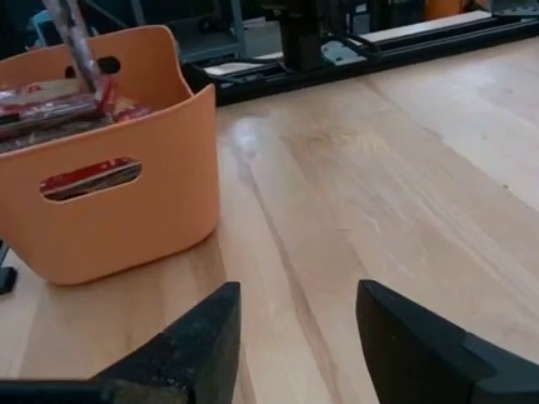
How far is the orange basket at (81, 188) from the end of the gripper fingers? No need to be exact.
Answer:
8 in
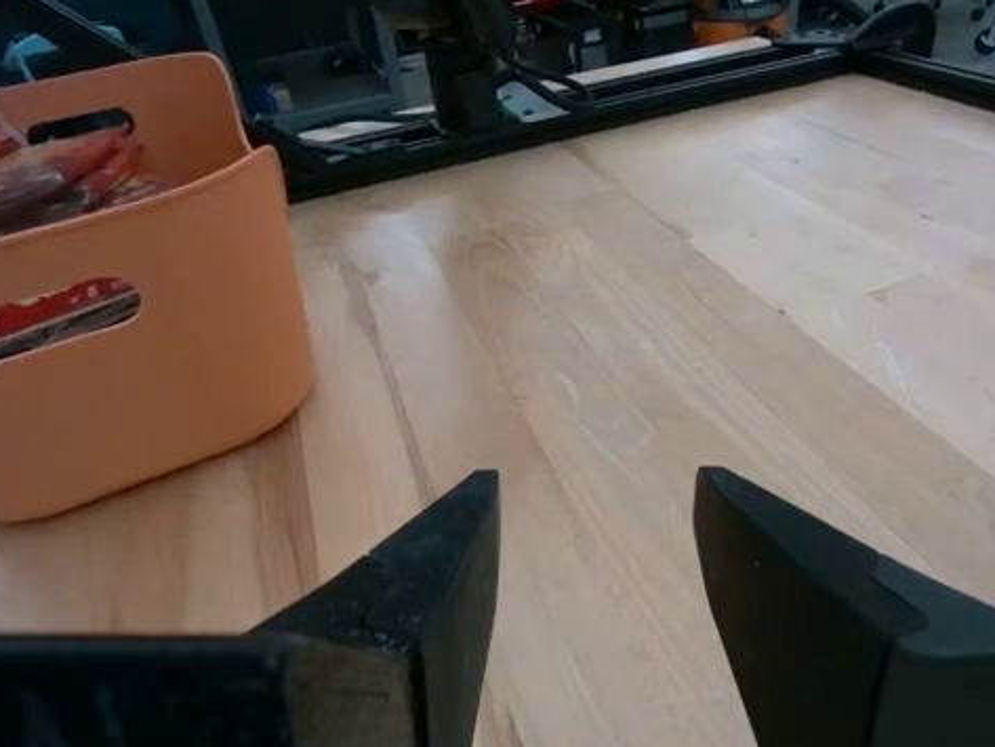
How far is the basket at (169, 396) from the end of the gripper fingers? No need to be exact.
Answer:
8 in
